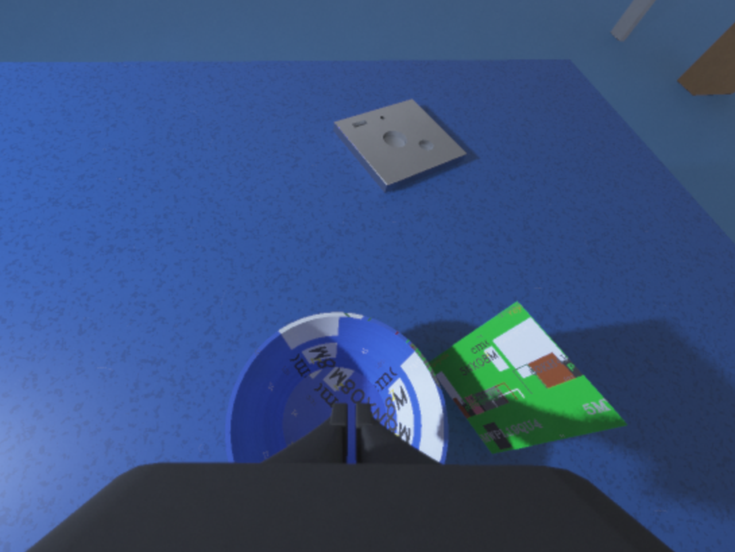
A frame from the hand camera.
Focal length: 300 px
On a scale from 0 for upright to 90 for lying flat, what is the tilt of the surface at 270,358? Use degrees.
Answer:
28
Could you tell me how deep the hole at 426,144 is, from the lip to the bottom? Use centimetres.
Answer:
0.4
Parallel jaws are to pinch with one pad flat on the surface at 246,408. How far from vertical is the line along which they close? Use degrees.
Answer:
61
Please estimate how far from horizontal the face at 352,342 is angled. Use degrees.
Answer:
60
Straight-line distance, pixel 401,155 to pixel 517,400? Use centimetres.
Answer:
22.2
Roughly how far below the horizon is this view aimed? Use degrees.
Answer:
58
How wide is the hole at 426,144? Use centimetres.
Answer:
1.4
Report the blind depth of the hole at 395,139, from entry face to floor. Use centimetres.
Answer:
0.5
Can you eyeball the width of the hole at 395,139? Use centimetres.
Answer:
2.3
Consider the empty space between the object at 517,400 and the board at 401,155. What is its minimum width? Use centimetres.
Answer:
14.4
